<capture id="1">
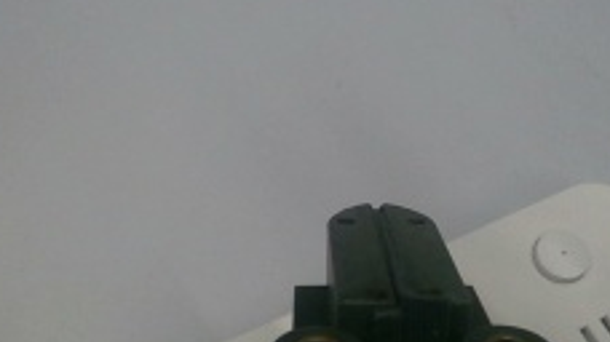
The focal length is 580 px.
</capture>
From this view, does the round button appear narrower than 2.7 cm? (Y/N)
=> Y.
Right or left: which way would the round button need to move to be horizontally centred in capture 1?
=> Left.
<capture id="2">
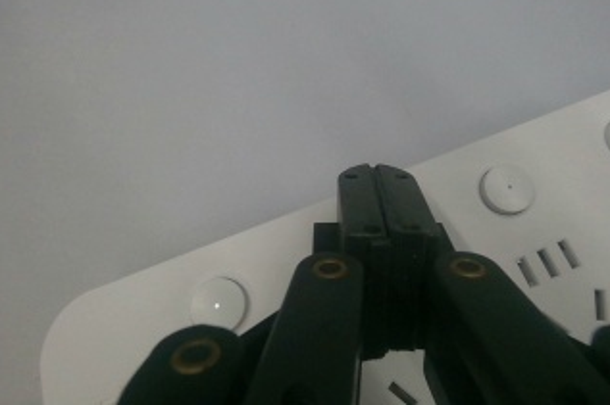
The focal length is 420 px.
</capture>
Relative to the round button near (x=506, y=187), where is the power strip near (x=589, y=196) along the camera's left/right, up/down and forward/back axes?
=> Right 2.3 cm, then down 0.3 cm, then forward 0.0 cm.
